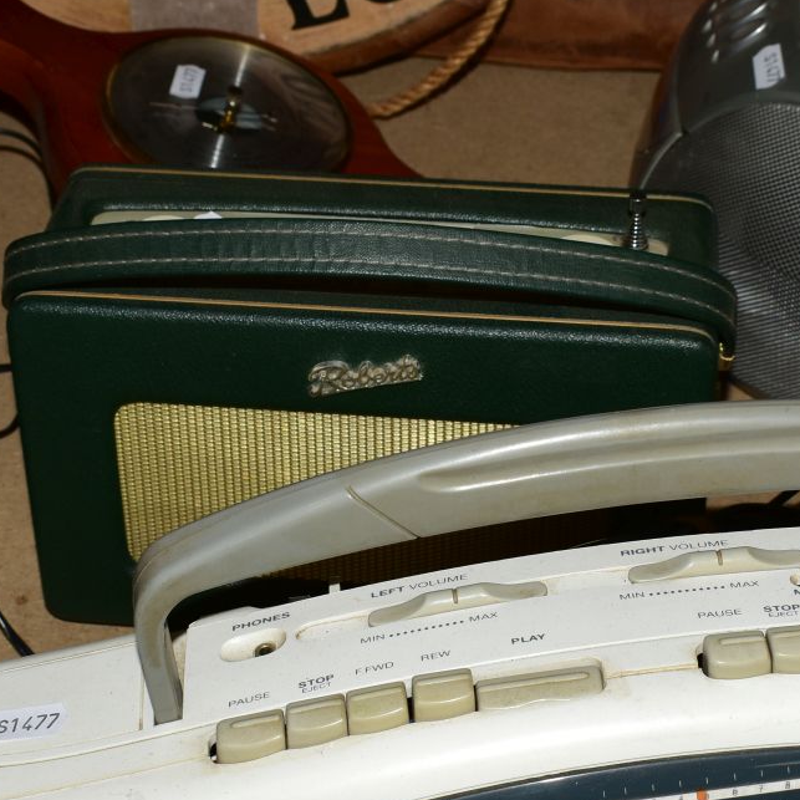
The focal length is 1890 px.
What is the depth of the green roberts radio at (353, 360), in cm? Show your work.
Edges: (13, 397), (735, 304)
Real span ≈ 28.6 cm
Apparent span = √((735 − 13)² + (397 − 304)²) = 728 px
Distance = focal length × real span / apparent span = 1890 × 28.6 / 728 = 74.2 cm
